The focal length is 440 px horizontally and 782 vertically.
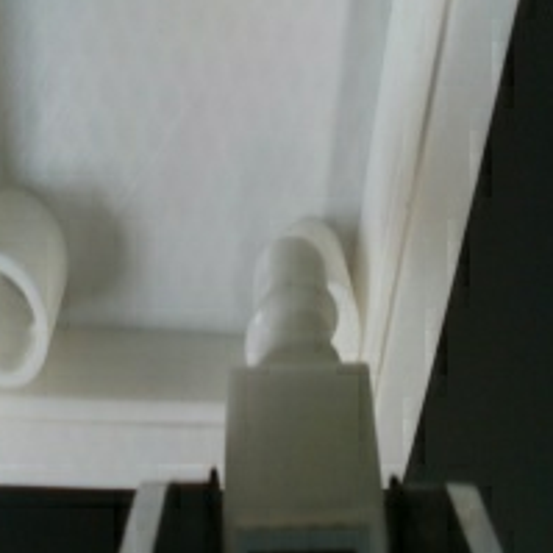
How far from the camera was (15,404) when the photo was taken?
16.8cm

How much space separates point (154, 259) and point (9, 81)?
6.1 centimetres

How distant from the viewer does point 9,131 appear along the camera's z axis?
0.519 ft

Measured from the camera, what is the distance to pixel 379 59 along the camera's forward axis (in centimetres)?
16.5

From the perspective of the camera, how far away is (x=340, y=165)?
176 millimetres

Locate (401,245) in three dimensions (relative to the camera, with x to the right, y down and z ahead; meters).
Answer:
(0.045, -0.006, 0.160)

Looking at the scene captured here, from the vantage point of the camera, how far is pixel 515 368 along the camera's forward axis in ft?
0.73

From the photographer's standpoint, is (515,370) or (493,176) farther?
(515,370)

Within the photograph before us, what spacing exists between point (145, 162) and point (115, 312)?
4.2 cm

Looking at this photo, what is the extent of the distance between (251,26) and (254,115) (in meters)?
0.02

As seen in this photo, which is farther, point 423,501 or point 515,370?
point 515,370

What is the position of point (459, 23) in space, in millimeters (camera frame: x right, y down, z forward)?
(57, -44, 137)

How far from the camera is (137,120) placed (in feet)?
0.53

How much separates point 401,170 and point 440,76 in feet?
0.07

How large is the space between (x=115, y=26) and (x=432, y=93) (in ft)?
0.35

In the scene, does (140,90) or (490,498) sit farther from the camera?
(490,498)

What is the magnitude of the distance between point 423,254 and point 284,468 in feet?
0.33

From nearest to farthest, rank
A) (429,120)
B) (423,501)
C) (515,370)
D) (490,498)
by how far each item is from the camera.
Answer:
(423,501) < (429,120) < (515,370) < (490,498)

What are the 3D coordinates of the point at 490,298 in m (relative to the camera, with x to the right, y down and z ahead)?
(0.100, 0.006, 0.207)

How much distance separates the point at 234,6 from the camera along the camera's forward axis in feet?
0.50

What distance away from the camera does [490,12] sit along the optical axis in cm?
13.7

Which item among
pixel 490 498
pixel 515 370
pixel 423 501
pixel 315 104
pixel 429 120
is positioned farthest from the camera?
pixel 490 498

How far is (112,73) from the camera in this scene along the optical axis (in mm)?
156
